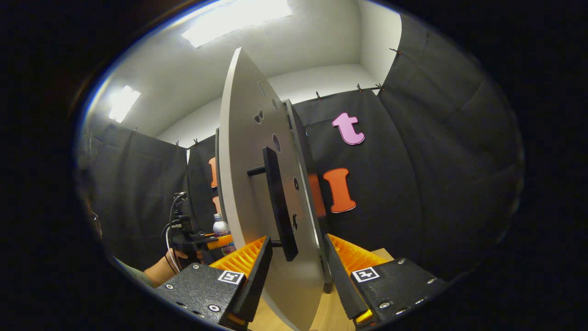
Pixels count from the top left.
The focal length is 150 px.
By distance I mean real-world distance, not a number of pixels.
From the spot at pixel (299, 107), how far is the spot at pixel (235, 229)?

1105 mm or so.

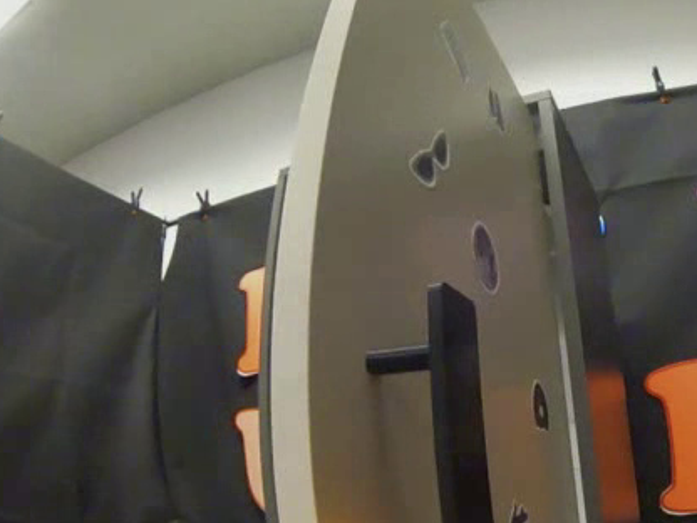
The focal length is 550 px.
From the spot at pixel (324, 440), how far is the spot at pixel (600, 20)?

2207 mm or so.

